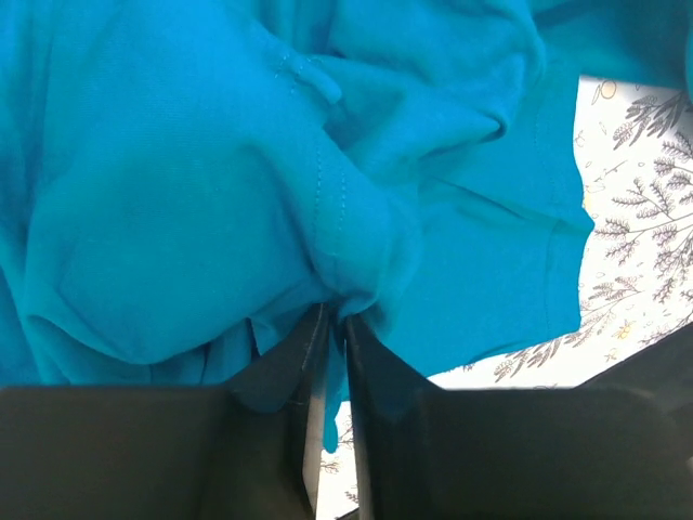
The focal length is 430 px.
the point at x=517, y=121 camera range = 19.1 cm
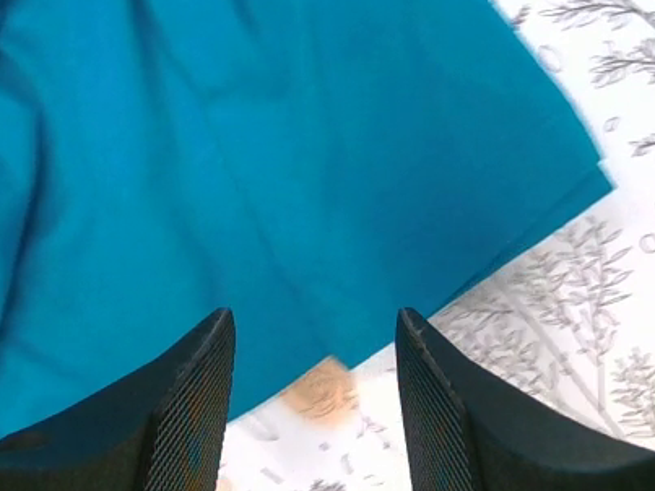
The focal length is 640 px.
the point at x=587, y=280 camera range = 22.7 cm
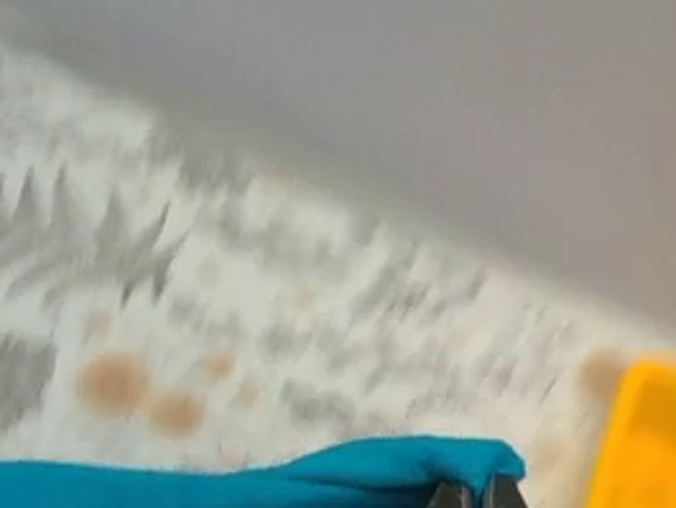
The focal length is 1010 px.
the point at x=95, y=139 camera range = 69.9 cm
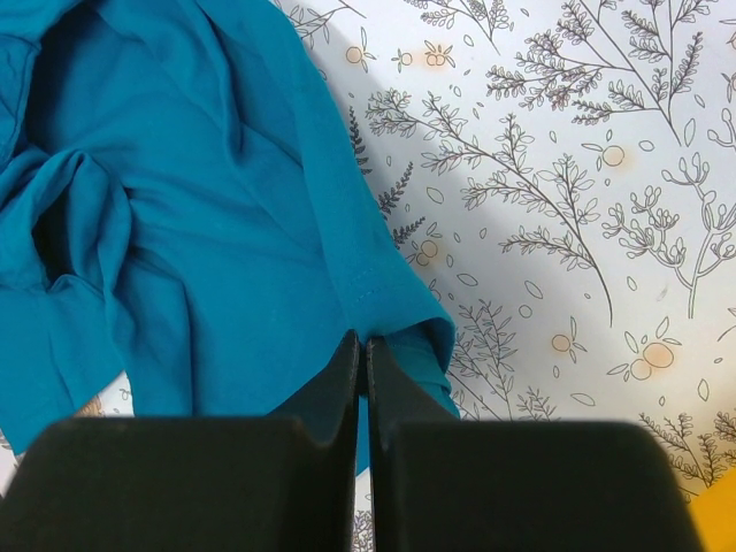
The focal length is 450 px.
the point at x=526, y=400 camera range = 22.5 cm
